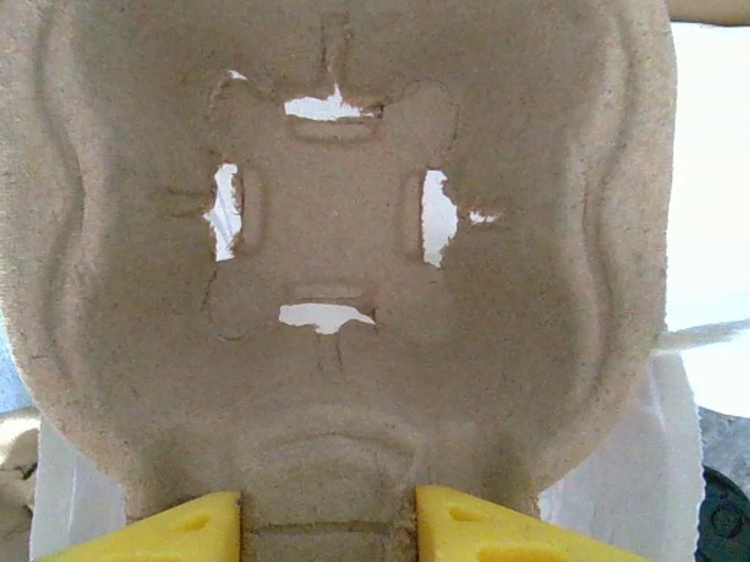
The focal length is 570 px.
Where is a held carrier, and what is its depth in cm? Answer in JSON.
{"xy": [335, 246], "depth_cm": 10.7}
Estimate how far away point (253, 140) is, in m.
0.10
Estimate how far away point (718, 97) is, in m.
0.36
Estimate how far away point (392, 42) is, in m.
0.09
